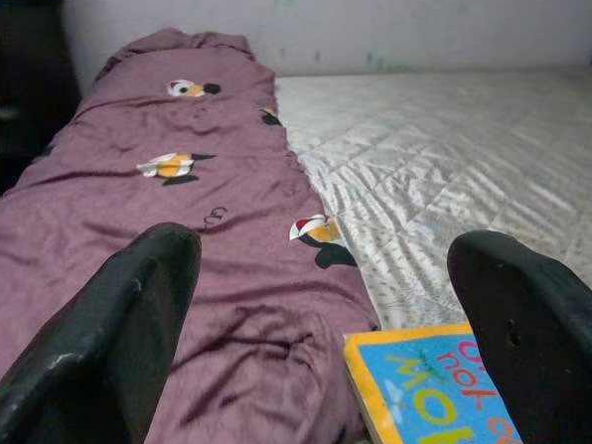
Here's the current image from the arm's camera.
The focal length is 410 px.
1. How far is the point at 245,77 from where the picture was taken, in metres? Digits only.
1.123
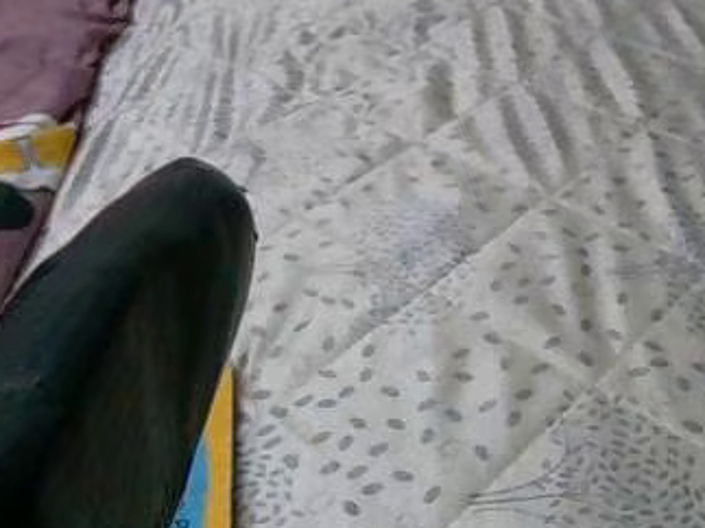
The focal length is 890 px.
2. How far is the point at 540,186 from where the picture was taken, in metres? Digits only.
0.493
